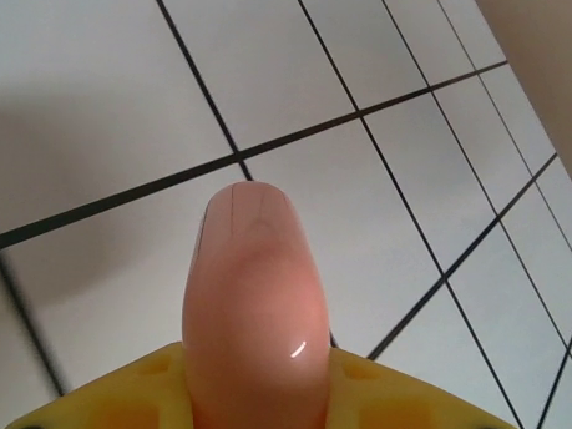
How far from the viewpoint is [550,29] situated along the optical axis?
1.683 ft

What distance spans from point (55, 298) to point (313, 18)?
0.211 metres

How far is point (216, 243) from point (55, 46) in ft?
0.400

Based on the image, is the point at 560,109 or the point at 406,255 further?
the point at 560,109

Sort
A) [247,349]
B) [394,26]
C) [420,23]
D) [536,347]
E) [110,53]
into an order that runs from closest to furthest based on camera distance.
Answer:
1. [247,349]
2. [110,53]
3. [536,347]
4. [394,26]
5. [420,23]

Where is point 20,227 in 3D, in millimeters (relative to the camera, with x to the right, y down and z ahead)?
(-74, 4, 132)

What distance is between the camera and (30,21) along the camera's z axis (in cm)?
15.4

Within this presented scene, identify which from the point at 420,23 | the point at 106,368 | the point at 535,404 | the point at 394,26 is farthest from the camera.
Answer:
the point at 420,23

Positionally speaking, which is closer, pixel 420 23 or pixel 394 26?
pixel 394 26

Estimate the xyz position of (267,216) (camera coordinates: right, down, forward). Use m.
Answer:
(-0.003, 0.000, 0.086)

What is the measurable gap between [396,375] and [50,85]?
0.136 m

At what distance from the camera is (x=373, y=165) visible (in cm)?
26.5

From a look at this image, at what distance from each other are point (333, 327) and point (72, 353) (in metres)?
0.106

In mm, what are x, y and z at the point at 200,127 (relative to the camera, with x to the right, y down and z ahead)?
(-34, -34, 190)

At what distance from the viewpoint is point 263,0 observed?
9.75 inches

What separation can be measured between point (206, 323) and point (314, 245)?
0.149 metres

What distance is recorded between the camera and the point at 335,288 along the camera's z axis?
8.40 inches

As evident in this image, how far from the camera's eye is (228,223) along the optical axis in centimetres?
8.3

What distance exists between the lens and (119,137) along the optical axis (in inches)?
6.44

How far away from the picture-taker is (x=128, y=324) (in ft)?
0.477

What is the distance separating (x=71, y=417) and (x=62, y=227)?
0.089m

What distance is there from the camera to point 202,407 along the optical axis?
0.066 metres

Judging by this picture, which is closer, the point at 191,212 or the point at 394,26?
the point at 191,212
